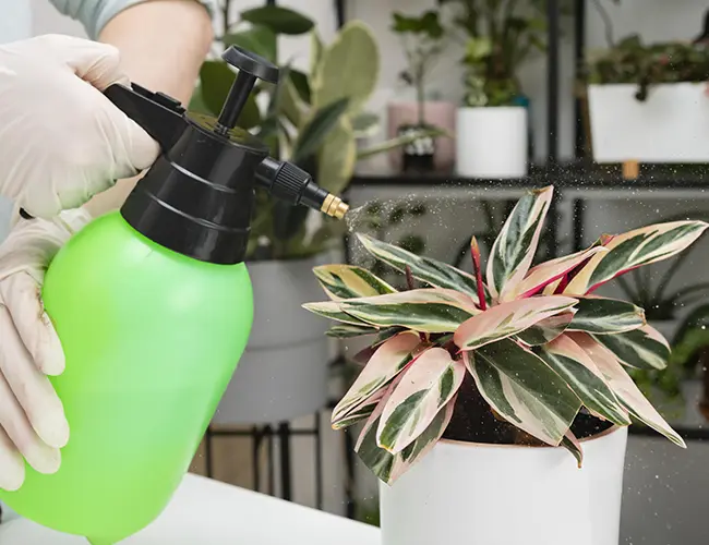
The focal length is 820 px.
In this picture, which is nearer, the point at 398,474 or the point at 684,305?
the point at 398,474

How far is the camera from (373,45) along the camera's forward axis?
1229 millimetres

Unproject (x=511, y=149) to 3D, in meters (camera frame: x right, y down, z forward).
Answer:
(0.27, -0.21, 1.42)

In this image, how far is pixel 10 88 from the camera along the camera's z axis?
0.40 meters

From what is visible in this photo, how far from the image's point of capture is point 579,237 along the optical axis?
0.48 metres

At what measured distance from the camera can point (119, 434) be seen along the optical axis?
365mm

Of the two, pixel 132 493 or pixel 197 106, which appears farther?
pixel 197 106

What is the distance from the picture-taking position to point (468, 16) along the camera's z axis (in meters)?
1.58

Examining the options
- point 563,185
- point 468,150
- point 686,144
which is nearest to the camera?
point 563,185

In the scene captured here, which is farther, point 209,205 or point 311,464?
point 311,464

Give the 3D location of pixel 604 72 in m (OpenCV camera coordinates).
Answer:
(0.38, -0.30, 1.25)

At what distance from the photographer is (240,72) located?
0.36m

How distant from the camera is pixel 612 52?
128 cm

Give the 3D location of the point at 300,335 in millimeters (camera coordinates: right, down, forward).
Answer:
(-72, 84, 1094)

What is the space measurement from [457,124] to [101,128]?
1.15 meters

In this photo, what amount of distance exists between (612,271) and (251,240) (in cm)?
83

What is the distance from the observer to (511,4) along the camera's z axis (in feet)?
5.16

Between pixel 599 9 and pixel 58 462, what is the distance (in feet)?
4.55

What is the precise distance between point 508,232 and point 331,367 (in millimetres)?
848

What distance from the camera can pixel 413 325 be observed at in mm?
362

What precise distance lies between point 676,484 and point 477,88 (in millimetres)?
1075

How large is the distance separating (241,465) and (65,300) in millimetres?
1148

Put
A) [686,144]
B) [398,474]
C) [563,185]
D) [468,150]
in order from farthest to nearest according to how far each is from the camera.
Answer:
[468,150]
[686,144]
[563,185]
[398,474]
